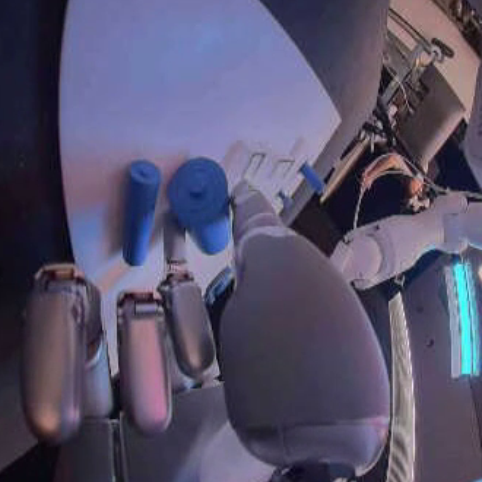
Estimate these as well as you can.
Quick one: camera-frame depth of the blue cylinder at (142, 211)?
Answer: 82 millimetres or so.
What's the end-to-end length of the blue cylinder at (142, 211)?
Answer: close to 48 millimetres
